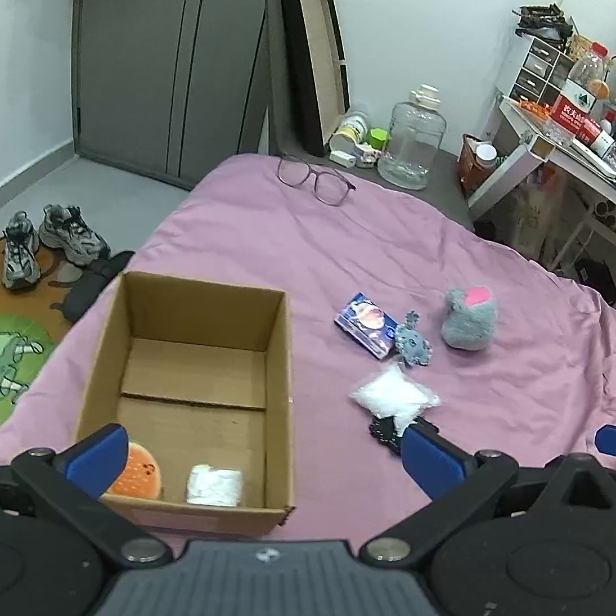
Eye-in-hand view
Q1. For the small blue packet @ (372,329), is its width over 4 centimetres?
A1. Yep

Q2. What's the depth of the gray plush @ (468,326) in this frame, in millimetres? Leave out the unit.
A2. 459

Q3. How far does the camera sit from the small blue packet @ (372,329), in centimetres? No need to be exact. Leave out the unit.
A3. 47

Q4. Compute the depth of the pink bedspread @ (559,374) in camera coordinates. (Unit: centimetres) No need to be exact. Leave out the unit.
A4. 50

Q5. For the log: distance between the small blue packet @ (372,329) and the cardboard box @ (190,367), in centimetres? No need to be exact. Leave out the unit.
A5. 21

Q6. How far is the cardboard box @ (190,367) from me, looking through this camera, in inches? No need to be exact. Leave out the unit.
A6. 16

